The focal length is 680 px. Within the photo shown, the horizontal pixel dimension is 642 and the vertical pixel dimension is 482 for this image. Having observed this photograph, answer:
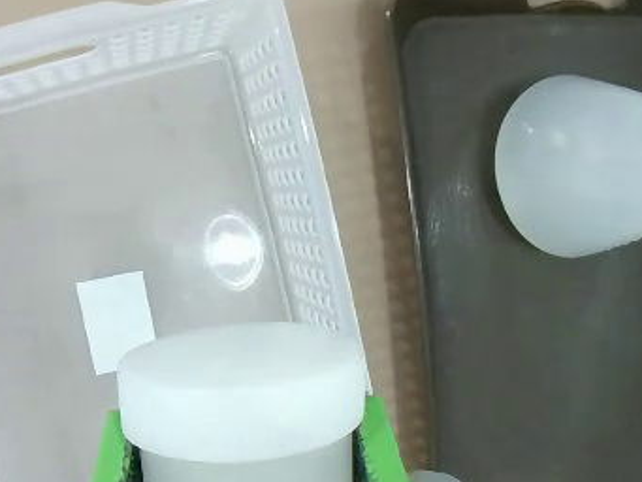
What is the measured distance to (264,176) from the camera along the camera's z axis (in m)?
0.348

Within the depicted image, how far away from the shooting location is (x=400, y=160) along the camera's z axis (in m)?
0.380

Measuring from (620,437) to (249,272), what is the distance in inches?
11.68

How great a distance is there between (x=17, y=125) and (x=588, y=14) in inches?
13.87

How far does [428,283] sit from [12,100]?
9.64 inches

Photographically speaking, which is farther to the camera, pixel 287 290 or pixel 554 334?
pixel 554 334

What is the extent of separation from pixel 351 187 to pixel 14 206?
0.179 m

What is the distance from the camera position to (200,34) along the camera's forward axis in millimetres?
308

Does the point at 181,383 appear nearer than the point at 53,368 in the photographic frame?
Yes

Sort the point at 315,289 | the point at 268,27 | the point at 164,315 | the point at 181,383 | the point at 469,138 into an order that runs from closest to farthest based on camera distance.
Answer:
1. the point at 181,383
2. the point at 268,27
3. the point at 315,289
4. the point at 164,315
5. the point at 469,138

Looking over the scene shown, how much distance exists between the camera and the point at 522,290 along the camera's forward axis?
1.331ft

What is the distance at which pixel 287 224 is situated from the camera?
0.329 meters

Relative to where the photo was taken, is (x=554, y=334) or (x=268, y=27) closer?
(x=268, y=27)

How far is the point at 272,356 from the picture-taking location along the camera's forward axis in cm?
13.7

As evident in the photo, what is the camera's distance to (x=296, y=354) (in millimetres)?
138

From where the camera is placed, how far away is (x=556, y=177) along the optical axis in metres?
0.346

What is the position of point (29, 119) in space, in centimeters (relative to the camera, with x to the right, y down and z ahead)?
(-14.6, -6.3, 31.9)

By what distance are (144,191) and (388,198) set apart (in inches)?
5.29

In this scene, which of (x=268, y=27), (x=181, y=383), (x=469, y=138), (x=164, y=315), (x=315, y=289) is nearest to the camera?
(x=181, y=383)

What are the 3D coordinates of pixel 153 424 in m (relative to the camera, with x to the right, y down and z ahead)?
(-0.031, 0.035, 0.123)

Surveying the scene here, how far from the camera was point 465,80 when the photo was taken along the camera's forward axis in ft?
1.256

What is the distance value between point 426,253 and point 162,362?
26.3 centimetres

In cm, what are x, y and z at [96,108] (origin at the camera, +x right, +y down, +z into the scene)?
(-11.3, -6.8, 32.9)
